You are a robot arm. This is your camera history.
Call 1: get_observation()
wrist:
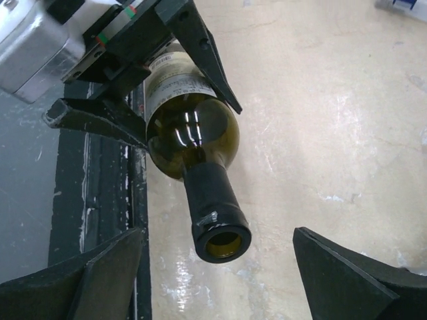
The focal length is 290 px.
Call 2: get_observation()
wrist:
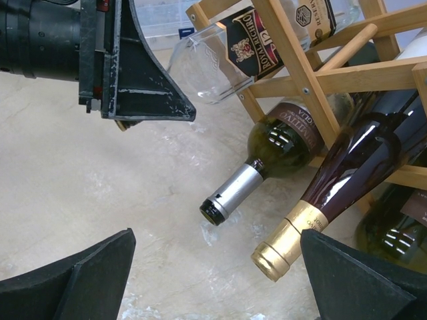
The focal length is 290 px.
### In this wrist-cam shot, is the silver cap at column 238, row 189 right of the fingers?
Yes.

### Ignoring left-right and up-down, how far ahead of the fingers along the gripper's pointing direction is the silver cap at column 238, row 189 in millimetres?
The silver cap at column 238, row 189: 117 millimeters.

